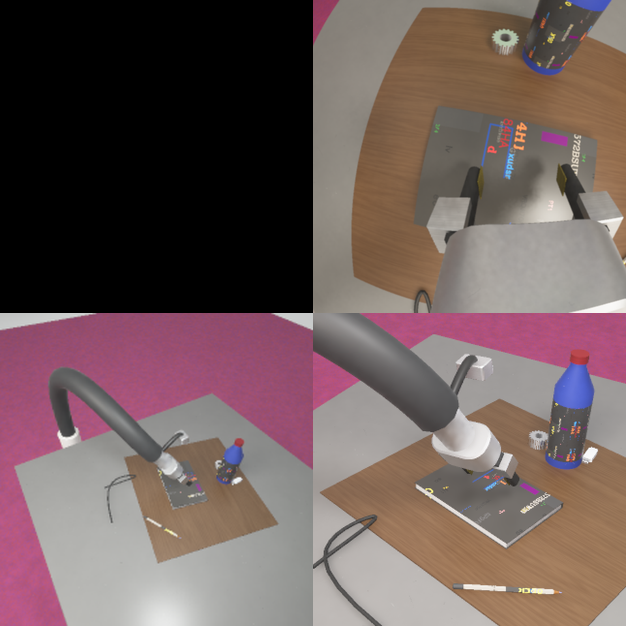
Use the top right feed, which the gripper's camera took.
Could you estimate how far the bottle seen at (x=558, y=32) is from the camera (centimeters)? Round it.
14 centimeters
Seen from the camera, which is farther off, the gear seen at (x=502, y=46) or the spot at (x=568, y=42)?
The gear seen at (x=502, y=46)
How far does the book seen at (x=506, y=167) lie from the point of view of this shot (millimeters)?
194 millimeters
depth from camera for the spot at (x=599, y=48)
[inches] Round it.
9 inches
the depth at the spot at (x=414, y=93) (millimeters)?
228 millimeters
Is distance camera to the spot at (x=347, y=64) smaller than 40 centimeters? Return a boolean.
True
